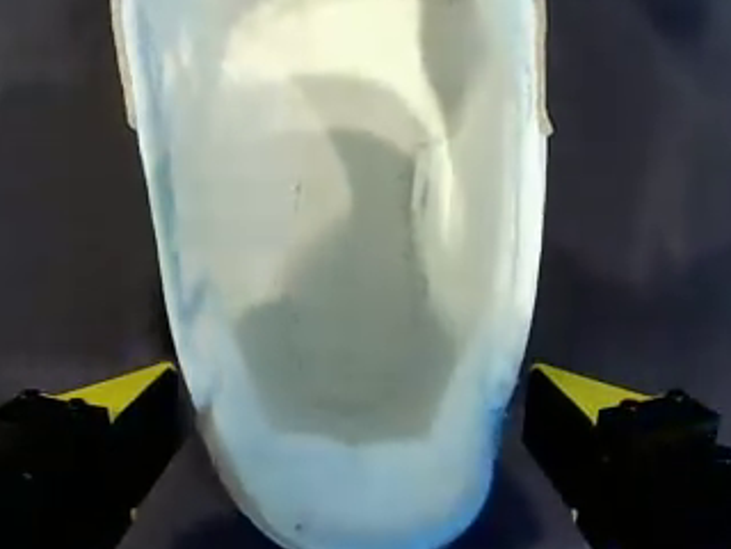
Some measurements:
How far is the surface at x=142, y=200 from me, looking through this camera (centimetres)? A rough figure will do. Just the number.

17

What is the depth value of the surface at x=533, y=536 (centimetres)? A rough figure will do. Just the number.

20

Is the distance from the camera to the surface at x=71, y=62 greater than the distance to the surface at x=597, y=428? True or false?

True.

